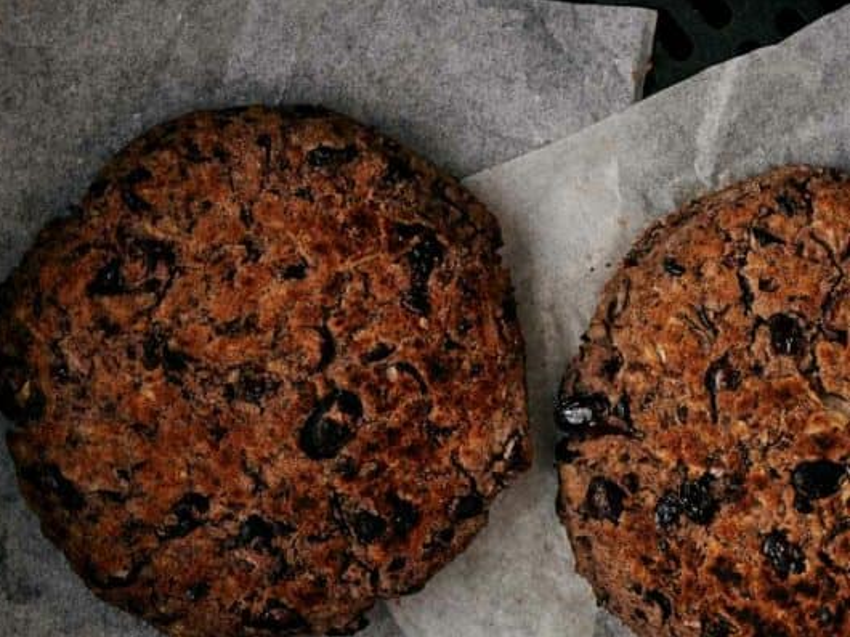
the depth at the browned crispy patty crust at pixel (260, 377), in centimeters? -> roughly 41.5 cm
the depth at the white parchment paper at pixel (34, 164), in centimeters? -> roughly 43.6 cm
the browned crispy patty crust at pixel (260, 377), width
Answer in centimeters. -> roughly 9.7 cm
